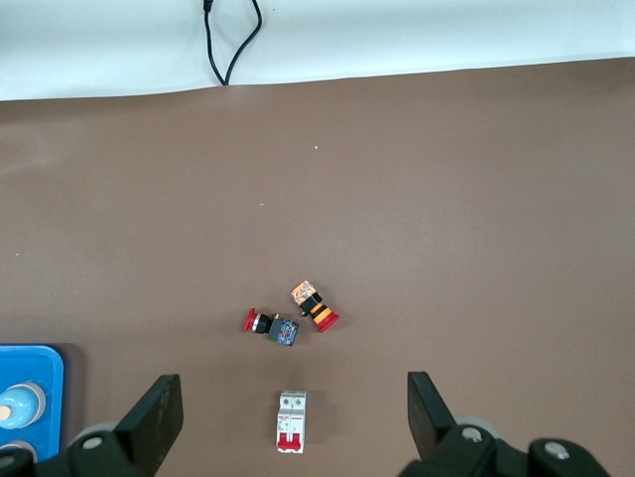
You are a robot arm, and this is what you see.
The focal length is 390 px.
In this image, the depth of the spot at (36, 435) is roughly 22.9 inches.
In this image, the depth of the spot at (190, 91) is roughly 25.2 inches.
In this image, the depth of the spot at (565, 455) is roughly 3.6 inches.
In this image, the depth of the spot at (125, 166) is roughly 24.8 inches.
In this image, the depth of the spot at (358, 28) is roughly 25.3 inches.
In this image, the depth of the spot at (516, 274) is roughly 23.5 inches.
